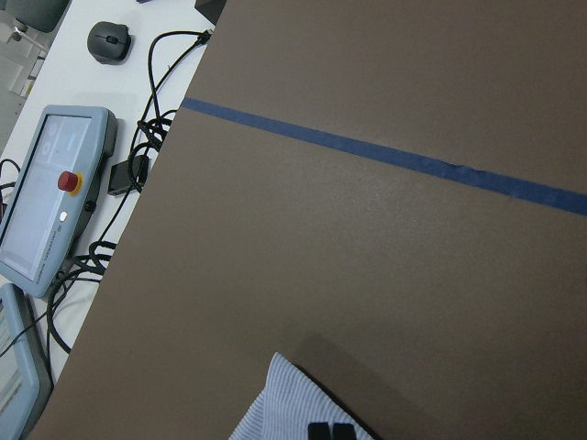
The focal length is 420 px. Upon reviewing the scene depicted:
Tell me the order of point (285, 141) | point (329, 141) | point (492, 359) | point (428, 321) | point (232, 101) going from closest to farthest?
point (492, 359) < point (428, 321) < point (329, 141) < point (285, 141) < point (232, 101)

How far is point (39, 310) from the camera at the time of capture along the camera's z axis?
648 millimetres

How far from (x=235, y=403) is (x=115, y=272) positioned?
0.608ft

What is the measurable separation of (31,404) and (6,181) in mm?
476

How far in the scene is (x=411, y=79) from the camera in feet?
0.90

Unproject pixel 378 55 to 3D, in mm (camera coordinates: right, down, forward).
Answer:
(58, -113, 293)

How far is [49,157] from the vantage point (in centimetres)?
70.3

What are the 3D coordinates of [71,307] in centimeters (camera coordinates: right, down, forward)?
(-32.0, 12.7, 60.6)

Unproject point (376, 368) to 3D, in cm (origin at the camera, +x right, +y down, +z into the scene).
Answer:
(4.5, 8.3, 23.4)

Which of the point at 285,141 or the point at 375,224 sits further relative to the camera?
the point at 285,141

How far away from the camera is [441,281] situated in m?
0.23

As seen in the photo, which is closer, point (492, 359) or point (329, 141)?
point (492, 359)

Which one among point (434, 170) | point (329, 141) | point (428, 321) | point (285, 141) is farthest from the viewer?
point (285, 141)

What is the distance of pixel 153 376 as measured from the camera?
33.0 centimetres

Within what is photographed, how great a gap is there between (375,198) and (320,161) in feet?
0.17

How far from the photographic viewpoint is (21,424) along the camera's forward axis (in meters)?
0.55

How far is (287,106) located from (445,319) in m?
0.20

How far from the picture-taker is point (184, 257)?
0.35m

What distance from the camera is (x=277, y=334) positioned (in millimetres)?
276

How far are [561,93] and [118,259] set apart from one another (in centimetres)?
36.5

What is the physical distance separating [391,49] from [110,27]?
0.60 meters

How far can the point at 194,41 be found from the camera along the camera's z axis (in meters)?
0.61

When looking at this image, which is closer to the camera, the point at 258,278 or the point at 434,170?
the point at 434,170
